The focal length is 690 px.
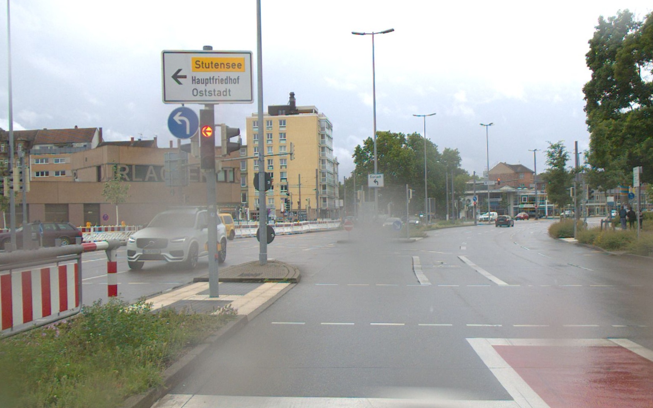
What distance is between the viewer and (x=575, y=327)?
9.52 metres

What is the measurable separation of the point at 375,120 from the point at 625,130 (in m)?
18.0

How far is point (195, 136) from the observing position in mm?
13181

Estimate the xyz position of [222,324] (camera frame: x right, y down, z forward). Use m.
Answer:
(-1.36, 1.51, 9.01)

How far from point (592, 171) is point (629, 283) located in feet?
61.1

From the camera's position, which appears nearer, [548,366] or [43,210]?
[548,366]

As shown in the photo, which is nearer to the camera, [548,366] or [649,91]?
[548,366]

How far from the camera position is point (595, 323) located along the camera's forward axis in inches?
386

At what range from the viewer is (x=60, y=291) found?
26.4 feet

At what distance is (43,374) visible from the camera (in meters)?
5.78

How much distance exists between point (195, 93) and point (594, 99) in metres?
45.9

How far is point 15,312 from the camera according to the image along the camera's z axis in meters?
6.88

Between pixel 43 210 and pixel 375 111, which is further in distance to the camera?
pixel 43 210

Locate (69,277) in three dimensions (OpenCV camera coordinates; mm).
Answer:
(-2961, 813, 8080)

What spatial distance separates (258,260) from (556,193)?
1400 inches

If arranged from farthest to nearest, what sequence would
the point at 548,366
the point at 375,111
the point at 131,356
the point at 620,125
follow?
the point at 620,125
the point at 375,111
the point at 548,366
the point at 131,356

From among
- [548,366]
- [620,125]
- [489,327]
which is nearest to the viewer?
[548,366]

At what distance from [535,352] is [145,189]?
56182mm

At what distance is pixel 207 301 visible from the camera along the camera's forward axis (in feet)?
41.9

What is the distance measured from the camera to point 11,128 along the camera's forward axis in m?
31.9

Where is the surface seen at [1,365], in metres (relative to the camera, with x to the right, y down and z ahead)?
(-2.87, 1.37, 6.20)

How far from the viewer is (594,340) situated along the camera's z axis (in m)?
8.42

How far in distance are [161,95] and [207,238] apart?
9.44 metres
